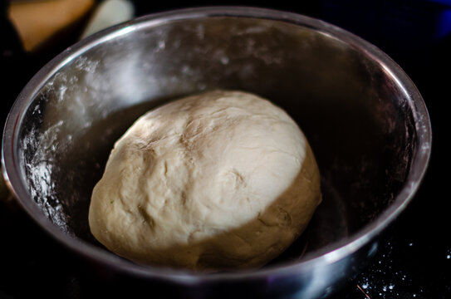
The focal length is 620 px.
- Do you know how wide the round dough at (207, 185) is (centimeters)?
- About 13.5 cm
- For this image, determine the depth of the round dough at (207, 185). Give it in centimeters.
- About 35.0 cm
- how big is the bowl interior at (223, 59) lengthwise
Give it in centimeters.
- About 26.1 cm
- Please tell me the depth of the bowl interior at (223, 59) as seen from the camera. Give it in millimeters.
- About 442 mm
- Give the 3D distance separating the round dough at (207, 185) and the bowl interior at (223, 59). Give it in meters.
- About 0.126 m
